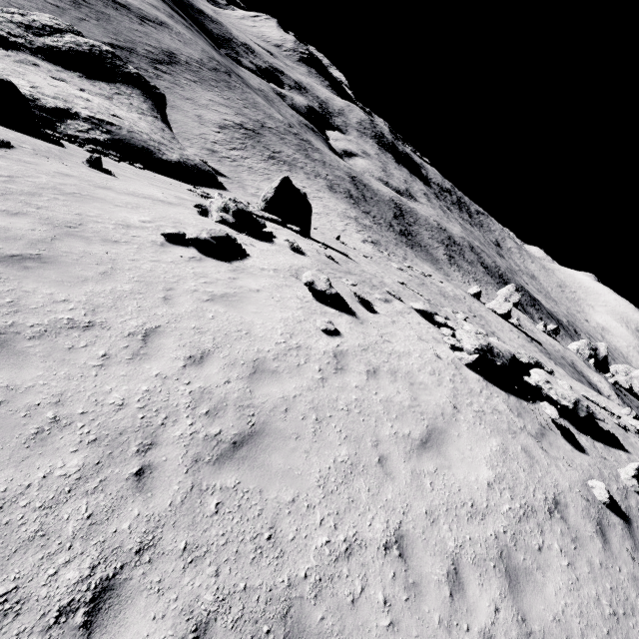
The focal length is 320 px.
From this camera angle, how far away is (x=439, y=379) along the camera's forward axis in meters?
8.98

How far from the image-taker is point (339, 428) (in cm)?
642

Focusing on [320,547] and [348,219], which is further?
[348,219]

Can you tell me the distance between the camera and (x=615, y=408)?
20.7 meters

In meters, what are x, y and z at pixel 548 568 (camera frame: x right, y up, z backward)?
(4.25, -4.62, -5.92)

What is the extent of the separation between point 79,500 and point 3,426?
4.81 ft

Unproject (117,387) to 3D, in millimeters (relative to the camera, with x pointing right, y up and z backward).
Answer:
(-3320, -1123, -5246)

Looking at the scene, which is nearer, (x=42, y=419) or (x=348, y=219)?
(x=42, y=419)

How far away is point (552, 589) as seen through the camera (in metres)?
5.68

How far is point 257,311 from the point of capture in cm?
830

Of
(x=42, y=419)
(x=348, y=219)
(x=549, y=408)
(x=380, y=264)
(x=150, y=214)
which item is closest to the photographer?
(x=42, y=419)

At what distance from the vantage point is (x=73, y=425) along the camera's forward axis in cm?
457

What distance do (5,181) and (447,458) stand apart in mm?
13166

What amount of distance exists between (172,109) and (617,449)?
5781 cm

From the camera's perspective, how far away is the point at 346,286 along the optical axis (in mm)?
12234

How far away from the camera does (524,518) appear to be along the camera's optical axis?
21.4 ft

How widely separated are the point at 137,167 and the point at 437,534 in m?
22.9

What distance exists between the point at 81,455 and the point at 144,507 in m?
1.13

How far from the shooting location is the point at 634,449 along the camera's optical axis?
10305 mm

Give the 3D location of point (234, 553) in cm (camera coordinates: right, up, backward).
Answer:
(-113, -309, -421)

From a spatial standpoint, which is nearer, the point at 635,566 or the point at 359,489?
the point at 359,489

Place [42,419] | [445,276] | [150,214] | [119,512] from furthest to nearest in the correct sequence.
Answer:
[445,276] → [150,214] → [42,419] → [119,512]

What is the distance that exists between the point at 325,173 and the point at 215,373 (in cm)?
6853
